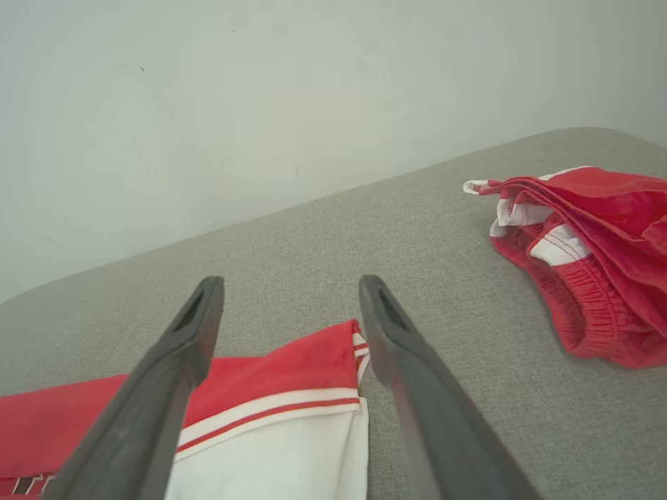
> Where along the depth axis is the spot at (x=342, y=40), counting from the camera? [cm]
51.0 cm
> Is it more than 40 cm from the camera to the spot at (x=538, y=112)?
yep
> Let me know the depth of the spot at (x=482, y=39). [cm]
51.9 cm
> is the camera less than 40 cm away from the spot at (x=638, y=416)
yep
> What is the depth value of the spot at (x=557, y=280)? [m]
0.238 m
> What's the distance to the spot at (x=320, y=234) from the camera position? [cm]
37.9 cm
